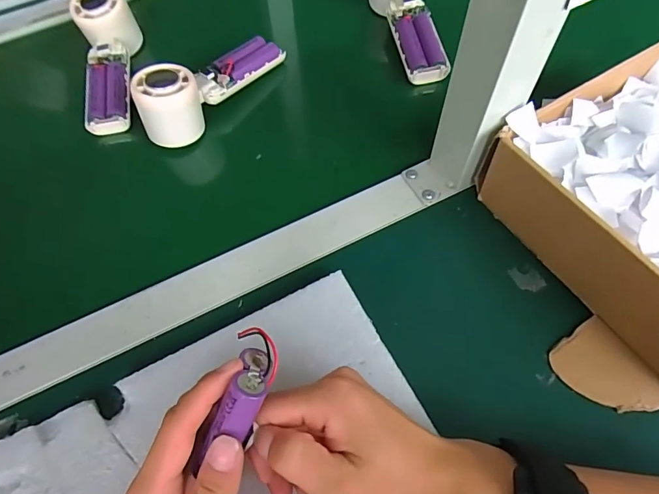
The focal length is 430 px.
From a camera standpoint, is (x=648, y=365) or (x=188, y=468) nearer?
(x=188, y=468)

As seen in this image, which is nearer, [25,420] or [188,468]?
[188,468]

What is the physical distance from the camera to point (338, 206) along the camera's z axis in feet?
1.195

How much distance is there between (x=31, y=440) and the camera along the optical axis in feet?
0.900

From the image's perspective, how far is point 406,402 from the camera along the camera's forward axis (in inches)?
10.88

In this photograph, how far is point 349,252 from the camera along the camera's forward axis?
33.6 cm

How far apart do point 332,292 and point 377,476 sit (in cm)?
14.0

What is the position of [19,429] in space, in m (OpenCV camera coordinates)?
(-0.208, 0.123, 0.282)

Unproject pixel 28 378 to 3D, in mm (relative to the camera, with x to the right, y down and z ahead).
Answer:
(-220, 96, 307)

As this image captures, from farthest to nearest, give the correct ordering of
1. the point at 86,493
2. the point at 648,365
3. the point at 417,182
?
the point at 417,182 > the point at 648,365 > the point at 86,493

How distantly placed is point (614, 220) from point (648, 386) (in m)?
0.112

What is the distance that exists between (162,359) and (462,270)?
23.0cm

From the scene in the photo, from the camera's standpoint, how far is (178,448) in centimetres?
19.9

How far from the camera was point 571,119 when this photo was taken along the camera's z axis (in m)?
0.326

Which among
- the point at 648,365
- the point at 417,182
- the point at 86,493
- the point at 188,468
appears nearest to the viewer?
the point at 188,468

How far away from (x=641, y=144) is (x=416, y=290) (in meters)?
0.182

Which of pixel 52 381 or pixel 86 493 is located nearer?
pixel 86 493

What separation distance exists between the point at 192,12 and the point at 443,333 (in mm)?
520

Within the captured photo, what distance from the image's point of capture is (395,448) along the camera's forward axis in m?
0.206

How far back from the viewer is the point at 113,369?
299mm

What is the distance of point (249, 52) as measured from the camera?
43.4 cm

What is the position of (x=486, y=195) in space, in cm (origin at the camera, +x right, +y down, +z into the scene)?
(12.8, -4.2, 35.1)

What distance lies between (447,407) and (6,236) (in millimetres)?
614
